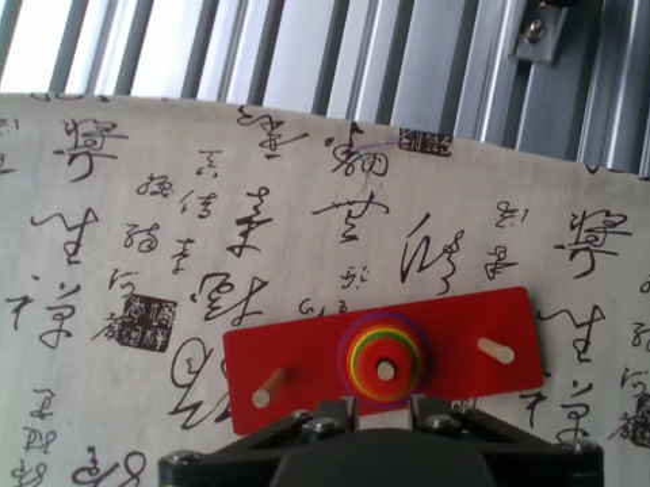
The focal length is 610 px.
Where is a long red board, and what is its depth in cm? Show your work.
Pixel: (294, 364)
Edge pixels: (228, 383), (536, 335)
Span in the image = √((536 − 228)² + (383 − 335)²) = 312 px
Actual span ≈ 17.6 cm
Depth = focal length × actual span ÷ span in the image = 610 × 17.6 ÷ 312 = 34.4 cm
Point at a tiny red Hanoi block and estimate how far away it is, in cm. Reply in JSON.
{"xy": [371, 361], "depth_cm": 30.1}
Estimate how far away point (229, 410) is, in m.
0.352
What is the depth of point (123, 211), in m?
0.362
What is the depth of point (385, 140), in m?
0.357
